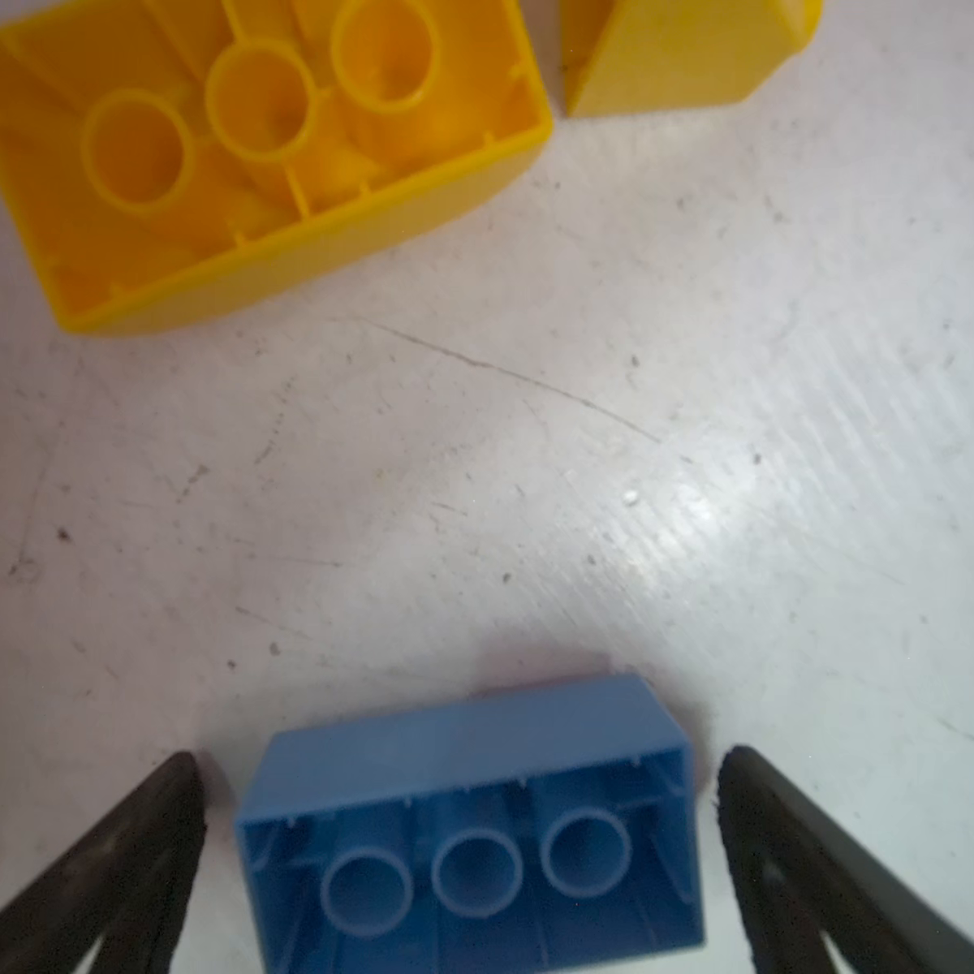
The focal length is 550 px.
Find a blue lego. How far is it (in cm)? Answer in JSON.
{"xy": [472, 842], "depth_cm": 8.4}
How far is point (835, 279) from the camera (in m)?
0.092
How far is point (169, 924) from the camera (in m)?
0.083
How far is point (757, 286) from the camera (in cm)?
9.2
